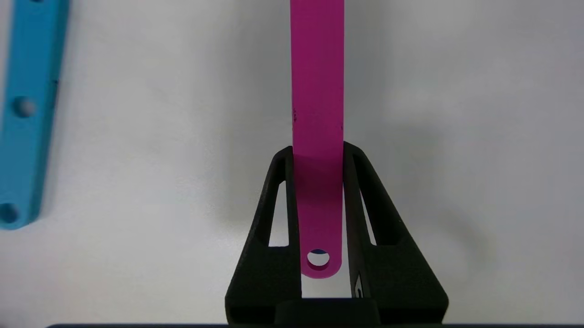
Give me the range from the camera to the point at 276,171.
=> 4.6 in.
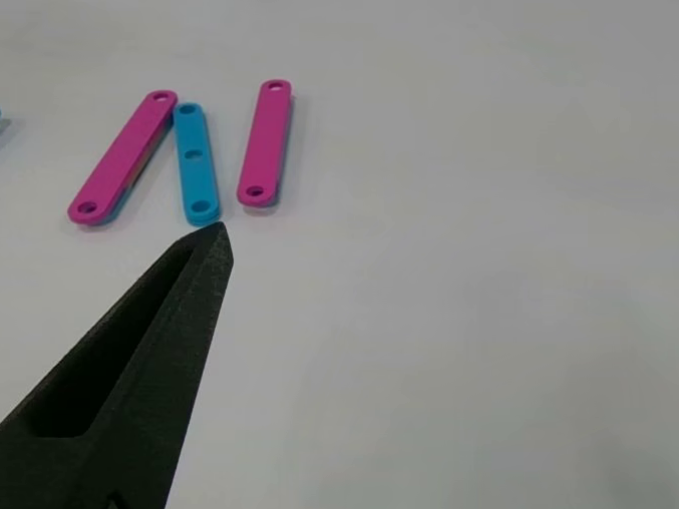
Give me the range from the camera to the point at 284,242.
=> 13.3 in.
